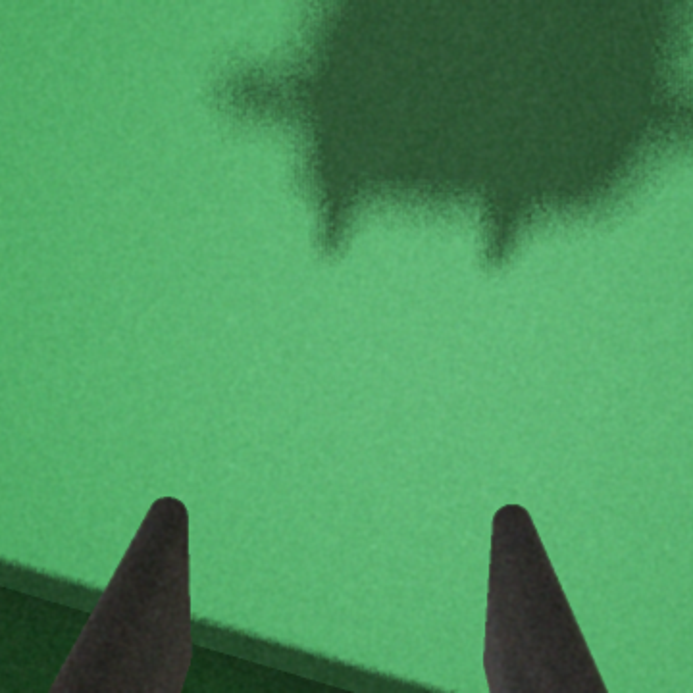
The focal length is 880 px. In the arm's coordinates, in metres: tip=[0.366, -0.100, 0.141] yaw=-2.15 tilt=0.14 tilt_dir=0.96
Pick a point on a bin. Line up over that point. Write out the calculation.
Bin: pixel (368, 335)
Going straight down, the gripper lands at: (422, 336)
Offset right in the image ≈ -0.015 m
Offset up in the image ≈ 0.000 m
Image right, in the arm's axes = (cos(yaw), sin(yaw)) = (cos(-2.15), sin(-2.15)) = (-0.547, -0.837)
Image up, in the arm's axes = (-sin(yaw), cos(yaw)) = (0.837, -0.547)
Move = offset right × image right + offset up × image up = -0.015 × (-0.547, -0.837) + 0.000 × (0.837, -0.547) = (0.008, 0.013) m
Goal = tip + move = (0.366, -0.100) + (0.008, 0.013) = (0.374, -0.087) m
Distance to move = √(0.008² + 0.013²) = 0.015 m
Lined up to begin with (within 0.02 m)? 0.015 < 0.02, so yes
